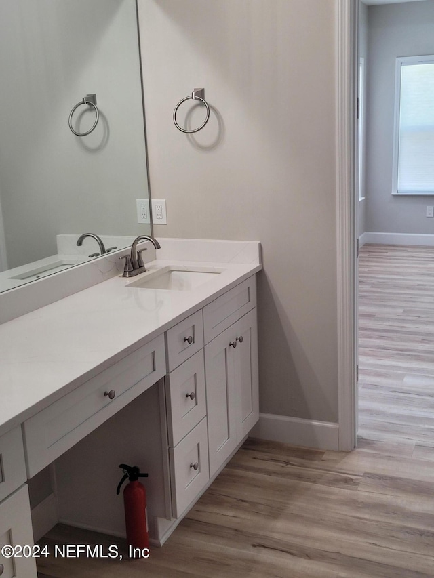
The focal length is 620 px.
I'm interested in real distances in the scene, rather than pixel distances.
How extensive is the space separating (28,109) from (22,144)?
13cm

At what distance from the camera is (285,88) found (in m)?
2.56

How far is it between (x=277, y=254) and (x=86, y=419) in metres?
1.37

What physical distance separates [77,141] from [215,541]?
1578 millimetres

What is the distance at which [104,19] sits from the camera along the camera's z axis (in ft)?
8.43

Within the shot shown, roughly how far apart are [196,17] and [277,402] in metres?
1.74

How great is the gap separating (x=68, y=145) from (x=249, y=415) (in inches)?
54.4

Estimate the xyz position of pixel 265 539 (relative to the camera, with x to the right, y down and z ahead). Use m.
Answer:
(0.17, 0.88, 2.16)

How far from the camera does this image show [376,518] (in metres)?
2.26

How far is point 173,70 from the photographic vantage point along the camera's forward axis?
2713 mm

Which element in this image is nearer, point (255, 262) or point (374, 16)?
point (255, 262)

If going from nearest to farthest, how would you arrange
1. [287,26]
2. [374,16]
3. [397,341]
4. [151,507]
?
[151,507]
[287,26]
[397,341]
[374,16]

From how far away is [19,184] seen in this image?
2.05m

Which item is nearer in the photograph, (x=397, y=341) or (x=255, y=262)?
(x=255, y=262)

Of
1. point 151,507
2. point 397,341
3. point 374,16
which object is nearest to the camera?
point 151,507

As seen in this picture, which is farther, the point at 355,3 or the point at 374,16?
the point at 374,16

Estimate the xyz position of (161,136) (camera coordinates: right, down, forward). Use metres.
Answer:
(-0.26, -0.70, 2.81)

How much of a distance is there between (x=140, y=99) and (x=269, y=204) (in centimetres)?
76

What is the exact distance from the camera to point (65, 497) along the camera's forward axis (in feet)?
7.51

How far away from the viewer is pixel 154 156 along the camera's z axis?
2.85 metres

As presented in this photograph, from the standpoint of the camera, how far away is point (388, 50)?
6879mm

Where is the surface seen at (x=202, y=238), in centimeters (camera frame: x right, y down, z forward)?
(-7, -23, 285)

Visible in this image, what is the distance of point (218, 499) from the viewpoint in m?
2.43
